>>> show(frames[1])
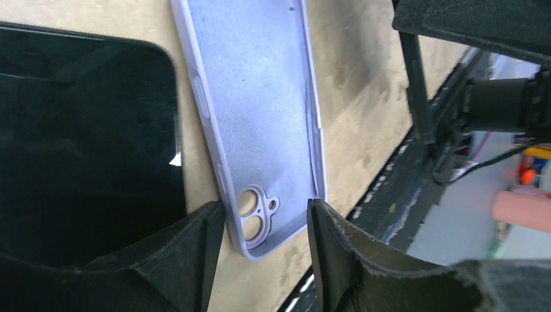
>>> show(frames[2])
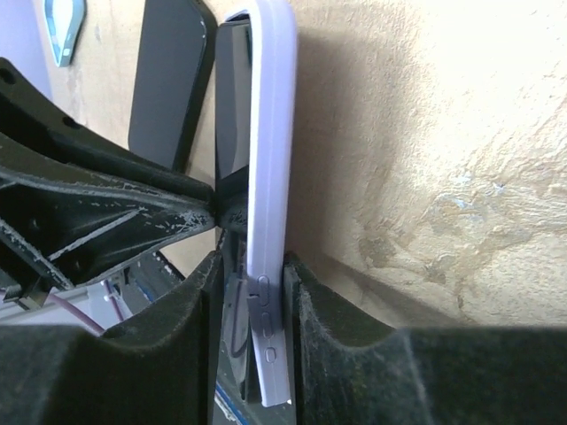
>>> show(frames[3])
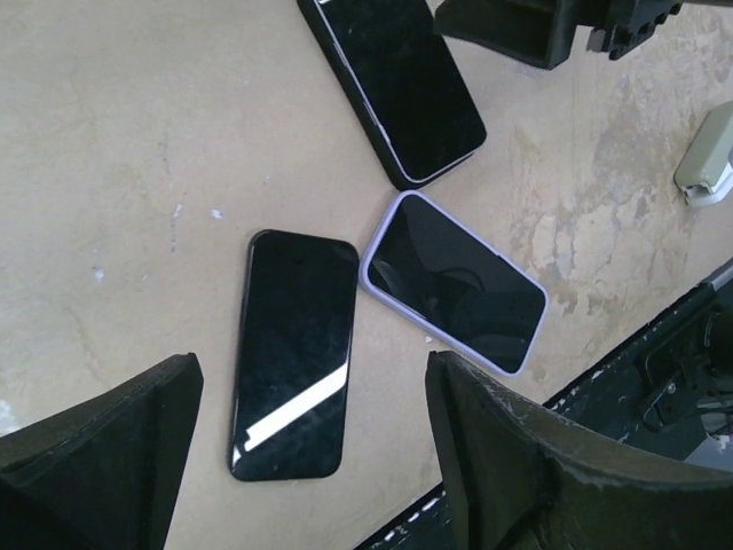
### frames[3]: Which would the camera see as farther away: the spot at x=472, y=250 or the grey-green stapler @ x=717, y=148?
The grey-green stapler @ x=717, y=148

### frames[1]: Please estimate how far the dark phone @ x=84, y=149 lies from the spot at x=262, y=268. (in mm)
125 mm

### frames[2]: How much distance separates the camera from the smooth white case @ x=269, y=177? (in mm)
115 mm

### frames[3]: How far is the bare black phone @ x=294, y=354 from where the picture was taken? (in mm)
292 mm

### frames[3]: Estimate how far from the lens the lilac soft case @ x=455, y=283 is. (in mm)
341 mm

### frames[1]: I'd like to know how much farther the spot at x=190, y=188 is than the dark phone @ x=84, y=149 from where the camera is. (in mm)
38 mm

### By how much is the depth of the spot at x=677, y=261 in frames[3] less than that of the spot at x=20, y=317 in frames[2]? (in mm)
223 mm

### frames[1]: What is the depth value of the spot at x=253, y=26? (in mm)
146 mm

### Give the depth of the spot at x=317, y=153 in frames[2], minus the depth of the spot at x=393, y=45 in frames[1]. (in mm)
-97 mm

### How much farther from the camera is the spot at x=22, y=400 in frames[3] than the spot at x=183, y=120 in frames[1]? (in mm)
102 mm

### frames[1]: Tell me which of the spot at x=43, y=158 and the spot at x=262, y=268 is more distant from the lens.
The spot at x=262, y=268

